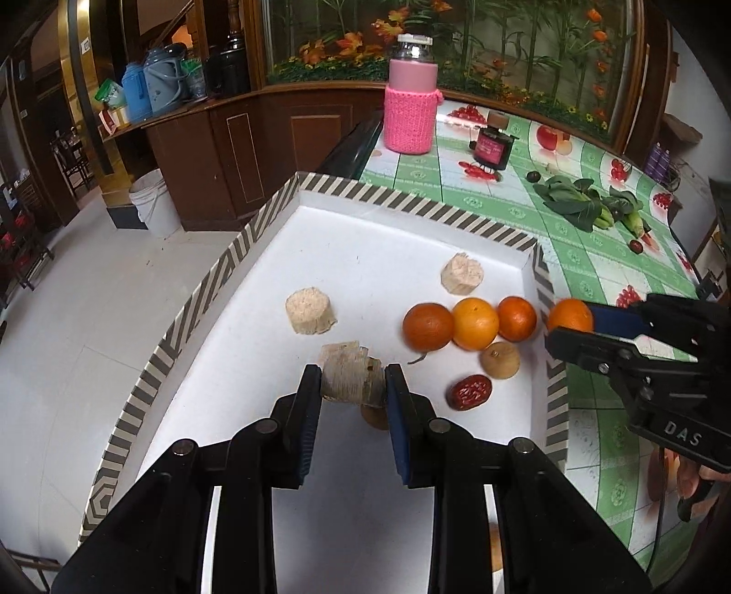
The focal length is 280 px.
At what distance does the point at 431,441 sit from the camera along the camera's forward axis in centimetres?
7.2

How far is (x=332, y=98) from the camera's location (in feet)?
3.188

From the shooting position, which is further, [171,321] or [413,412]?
[171,321]

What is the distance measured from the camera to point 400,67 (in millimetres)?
274

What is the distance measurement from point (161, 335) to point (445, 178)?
4.059 ft

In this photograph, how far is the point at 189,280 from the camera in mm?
1222

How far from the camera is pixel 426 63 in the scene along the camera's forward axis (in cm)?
26.6

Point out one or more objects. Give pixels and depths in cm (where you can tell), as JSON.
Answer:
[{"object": "pink knit-sleeved jar", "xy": [409, 114], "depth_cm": 32.1}, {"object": "red date", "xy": [468, 392], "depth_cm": 14.3}, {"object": "brown round fruit", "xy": [500, 360], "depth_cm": 15.3}, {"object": "green checked fruit-print cloth", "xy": [594, 274]}, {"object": "small dark jar", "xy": [492, 149], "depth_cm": 34.1}]

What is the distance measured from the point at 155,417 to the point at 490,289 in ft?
0.823

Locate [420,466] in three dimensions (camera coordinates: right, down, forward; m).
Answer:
(0.019, 0.046, 0.067)

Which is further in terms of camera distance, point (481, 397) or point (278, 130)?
point (278, 130)

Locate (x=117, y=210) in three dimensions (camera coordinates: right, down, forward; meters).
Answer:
(-1.671, -0.637, 1.409)

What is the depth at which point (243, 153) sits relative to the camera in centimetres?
114.9

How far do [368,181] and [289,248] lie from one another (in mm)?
150

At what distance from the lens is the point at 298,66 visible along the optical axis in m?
0.905

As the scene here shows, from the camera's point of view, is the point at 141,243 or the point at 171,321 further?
the point at 141,243

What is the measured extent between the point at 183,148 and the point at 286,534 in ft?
4.835

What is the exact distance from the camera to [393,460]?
0.132 m
